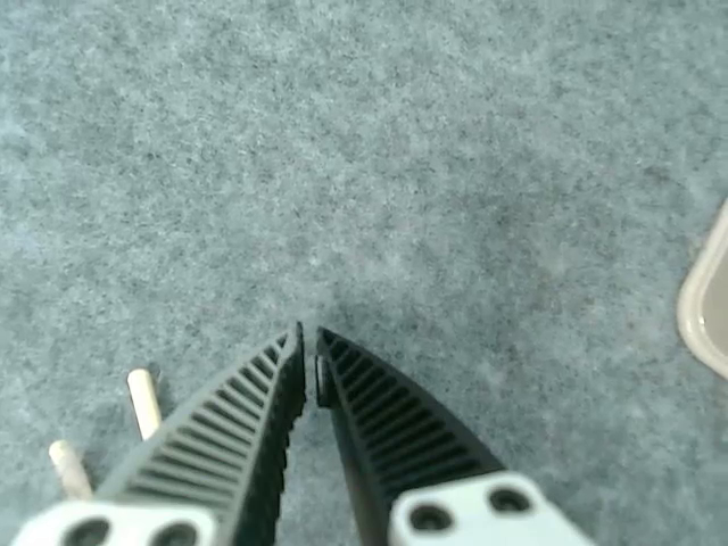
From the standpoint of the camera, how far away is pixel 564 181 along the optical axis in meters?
0.176

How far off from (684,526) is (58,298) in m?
0.217

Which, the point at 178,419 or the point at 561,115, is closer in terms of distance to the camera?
the point at 178,419

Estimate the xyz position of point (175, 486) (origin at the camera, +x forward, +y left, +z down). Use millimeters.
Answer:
(81, 28, 33)

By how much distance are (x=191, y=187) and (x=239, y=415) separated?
9.0 cm

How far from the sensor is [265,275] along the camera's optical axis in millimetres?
163

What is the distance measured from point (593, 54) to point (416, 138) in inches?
2.73

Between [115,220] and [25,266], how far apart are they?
0.096ft

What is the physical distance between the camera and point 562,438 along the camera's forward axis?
17.0 centimetres

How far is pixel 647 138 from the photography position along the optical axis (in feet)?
0.590

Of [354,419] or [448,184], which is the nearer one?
[354,419]

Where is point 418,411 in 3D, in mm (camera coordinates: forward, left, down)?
(96, -12, 26)

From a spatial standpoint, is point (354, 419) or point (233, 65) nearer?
point (354, 419)

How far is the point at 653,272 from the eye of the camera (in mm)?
177

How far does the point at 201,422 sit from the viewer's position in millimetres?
96

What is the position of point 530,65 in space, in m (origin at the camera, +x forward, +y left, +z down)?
(0.176, -0.060, -0.070)

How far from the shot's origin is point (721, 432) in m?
0.177

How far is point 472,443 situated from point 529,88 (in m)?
0.133

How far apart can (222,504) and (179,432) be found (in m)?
0.020

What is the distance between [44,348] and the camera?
155 mm

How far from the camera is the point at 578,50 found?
17.8cm
